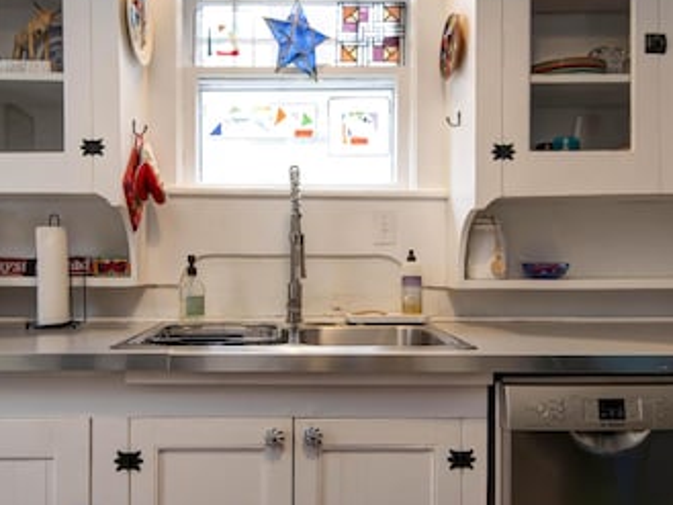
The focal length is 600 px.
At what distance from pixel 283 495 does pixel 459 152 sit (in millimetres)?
1153

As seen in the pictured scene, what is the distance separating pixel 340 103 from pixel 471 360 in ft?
3.60

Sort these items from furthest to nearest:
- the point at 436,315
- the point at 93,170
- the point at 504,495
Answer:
the point at 436,315
the point at 93,170
the point at 504,495

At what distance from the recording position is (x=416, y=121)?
205cm

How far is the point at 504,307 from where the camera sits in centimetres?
207

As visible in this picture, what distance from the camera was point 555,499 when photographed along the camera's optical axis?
4.53ft

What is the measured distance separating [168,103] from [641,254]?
168cm

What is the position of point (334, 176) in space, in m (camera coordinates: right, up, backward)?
(-0.01, 0.27, -2.09)

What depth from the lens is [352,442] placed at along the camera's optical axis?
138 centimetres

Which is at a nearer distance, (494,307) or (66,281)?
(66,281)

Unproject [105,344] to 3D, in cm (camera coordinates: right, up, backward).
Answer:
(-57, -23, -143)

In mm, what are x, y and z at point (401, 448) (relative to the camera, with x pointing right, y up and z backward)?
(146, -450, -1394)

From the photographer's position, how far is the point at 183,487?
53.1 inches

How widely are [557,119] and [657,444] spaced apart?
0.91 metres

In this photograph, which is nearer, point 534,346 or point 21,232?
point 534,346

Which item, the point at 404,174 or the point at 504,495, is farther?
the point at 404,174

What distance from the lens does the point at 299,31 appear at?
2.00 meters

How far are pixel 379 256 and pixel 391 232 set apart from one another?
0.09m

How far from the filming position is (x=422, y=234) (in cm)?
203

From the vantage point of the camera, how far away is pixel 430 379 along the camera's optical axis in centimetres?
139

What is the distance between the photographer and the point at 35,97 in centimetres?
166

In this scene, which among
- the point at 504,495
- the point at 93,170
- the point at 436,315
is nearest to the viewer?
the point at 504,495

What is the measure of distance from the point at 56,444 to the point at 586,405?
119 centimetres
